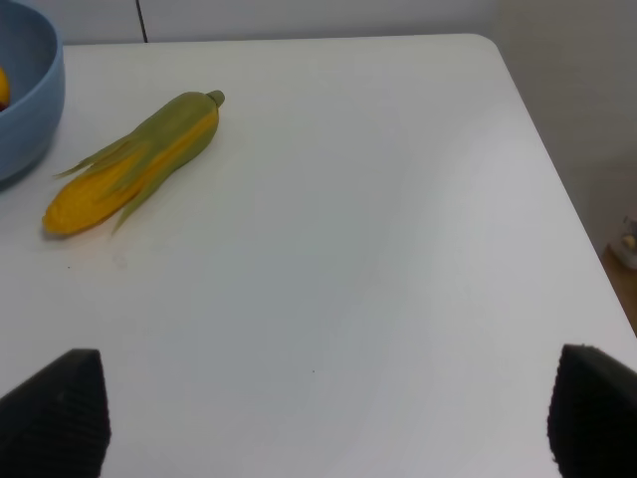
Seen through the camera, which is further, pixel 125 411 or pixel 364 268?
pixel 364 268

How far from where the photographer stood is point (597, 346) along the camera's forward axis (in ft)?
1.401

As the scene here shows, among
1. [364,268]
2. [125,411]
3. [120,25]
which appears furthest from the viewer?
[120,25]

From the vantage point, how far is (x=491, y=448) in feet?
1.247

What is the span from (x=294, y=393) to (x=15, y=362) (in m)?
0.193

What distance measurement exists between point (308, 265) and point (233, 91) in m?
0.232

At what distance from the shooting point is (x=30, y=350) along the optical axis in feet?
1.384

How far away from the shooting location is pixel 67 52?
2.102 feet

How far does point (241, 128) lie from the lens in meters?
0.572

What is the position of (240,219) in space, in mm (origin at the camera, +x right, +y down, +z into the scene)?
(-63, -19, 500)

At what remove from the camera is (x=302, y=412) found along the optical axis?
395 mm

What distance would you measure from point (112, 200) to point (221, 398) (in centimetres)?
18.8

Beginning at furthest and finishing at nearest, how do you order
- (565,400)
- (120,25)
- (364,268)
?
(120,25), (364,268), (565,400)

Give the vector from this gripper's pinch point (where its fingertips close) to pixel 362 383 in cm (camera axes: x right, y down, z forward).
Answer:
(2.7, 6.5, 28.8)

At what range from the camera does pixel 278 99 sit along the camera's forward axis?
0.601m

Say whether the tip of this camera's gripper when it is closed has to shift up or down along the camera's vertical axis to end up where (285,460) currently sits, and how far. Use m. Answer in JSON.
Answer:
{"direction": "down", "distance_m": 0.104}

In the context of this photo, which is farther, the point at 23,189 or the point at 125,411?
the point at 23,189

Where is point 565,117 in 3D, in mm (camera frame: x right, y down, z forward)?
(330, -166, 800)

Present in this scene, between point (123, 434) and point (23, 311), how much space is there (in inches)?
5.09

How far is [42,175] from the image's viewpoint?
52.5cm

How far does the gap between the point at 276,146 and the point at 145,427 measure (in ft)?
0.909

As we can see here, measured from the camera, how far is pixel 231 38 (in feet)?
2.140

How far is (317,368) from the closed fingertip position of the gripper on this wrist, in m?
0.300

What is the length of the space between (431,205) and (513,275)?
0.091m

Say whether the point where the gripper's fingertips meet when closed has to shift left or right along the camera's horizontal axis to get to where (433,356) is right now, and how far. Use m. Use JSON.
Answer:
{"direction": "right", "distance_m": 0.078}

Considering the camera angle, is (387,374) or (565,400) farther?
(387,374)

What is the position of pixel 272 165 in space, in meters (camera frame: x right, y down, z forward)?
(-0.040, -0.070, 0.542)
